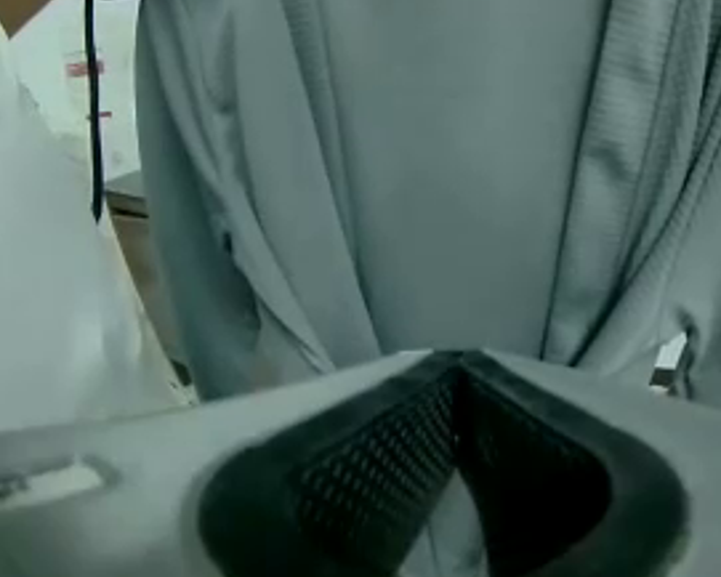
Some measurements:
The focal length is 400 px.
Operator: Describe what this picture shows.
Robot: A gripper with dark, textured jaws is in front of grey-green clothing, with a plain panel in the middle and ribbed fabric beside it, and there is pale white material on the left.
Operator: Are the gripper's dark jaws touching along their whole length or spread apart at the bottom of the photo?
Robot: The jaws are spread apart at the bottom of the photo.
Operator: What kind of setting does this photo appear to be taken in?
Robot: Indoors, in a cluttered room
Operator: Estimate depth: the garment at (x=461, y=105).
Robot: 18.7 cm.
